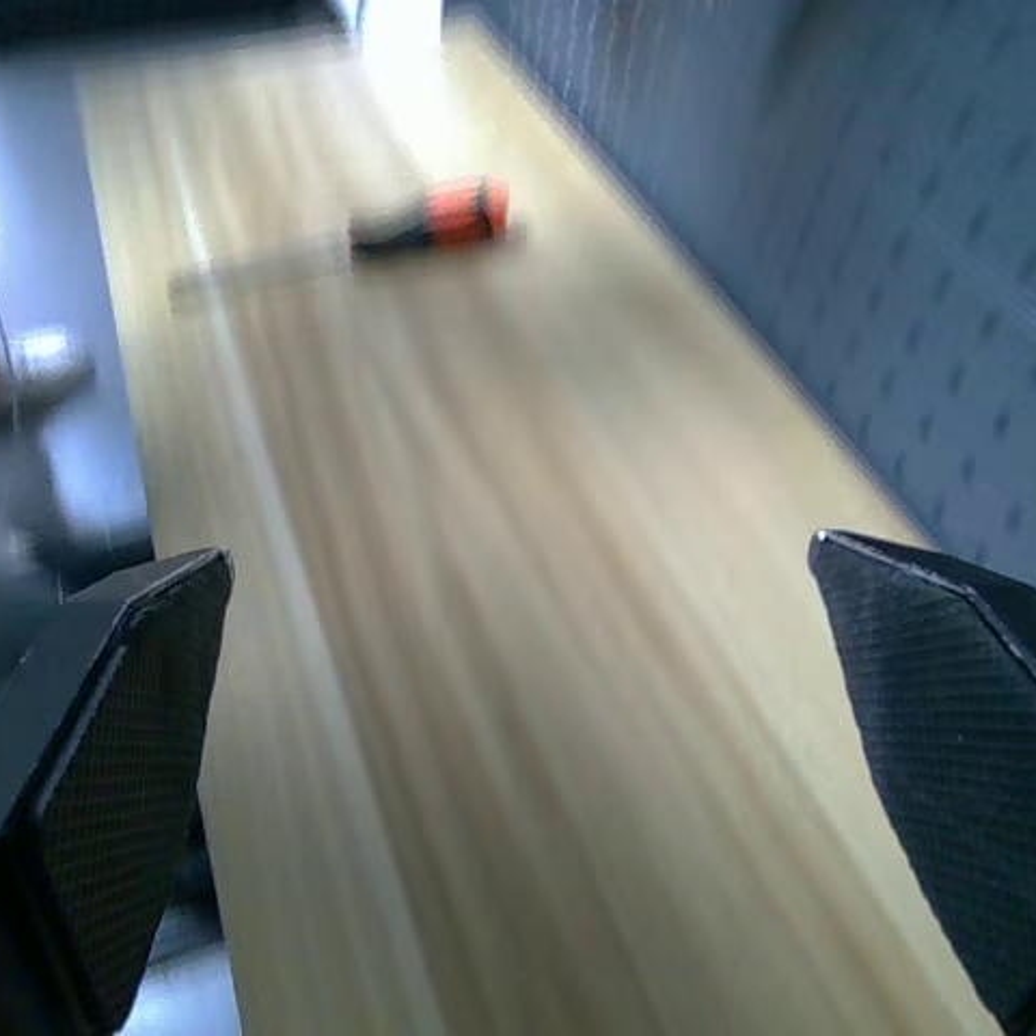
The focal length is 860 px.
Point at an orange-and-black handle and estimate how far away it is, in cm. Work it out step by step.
Pixel: (465, 214)
Opposite edges: (350, 233), (508, 207)
Apparent size = √((508 − 350)² + (233 − 207)²) = 160 px
Real size ≈ 8.7 cm
Distance from the camera = focal length × real size ÷ apparent size = 860 × 8.7 ÷ 160 = 46.8 cm
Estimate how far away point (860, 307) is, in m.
0.35
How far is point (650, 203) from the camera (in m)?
0.49
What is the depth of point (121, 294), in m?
0.44
